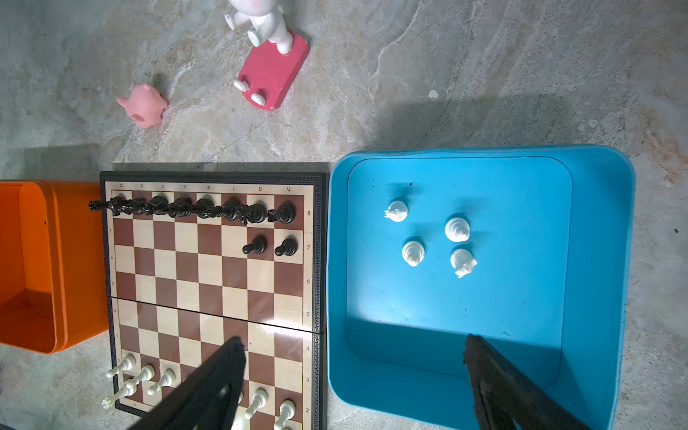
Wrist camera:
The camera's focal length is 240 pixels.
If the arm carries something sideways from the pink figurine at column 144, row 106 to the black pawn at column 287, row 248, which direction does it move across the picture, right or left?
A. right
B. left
A

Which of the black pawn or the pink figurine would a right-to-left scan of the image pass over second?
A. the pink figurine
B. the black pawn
A

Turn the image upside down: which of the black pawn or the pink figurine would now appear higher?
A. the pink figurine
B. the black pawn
B

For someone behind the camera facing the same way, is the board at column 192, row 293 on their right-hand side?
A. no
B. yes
A

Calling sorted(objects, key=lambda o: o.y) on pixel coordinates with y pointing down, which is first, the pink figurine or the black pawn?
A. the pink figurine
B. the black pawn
A

